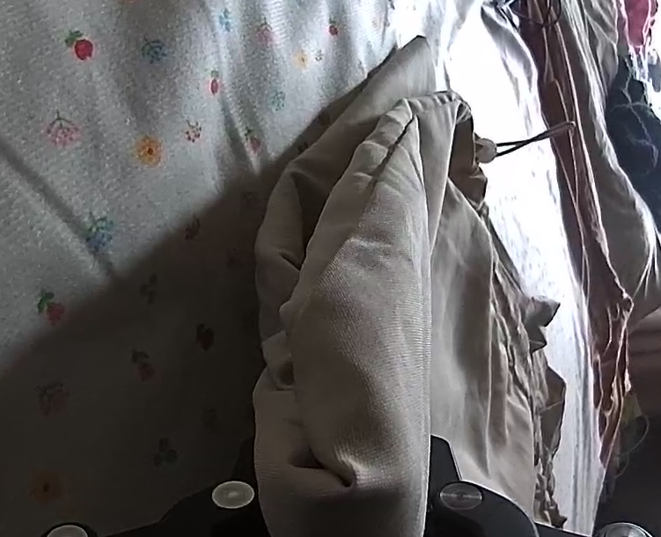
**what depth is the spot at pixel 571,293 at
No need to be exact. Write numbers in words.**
Eighty-one centimetres

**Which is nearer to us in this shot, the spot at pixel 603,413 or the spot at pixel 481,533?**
The spot at pixel 481,533

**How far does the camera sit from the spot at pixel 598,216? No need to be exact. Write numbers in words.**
Ninety-three centimetres

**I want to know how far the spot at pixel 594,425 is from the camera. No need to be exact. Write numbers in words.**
Ninety-six centimetres

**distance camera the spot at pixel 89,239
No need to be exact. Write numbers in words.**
Ten centimetres

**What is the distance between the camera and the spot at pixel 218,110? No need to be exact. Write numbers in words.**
Fourteen centimetres

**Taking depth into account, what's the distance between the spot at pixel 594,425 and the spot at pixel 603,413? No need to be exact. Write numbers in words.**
Seven centimetres

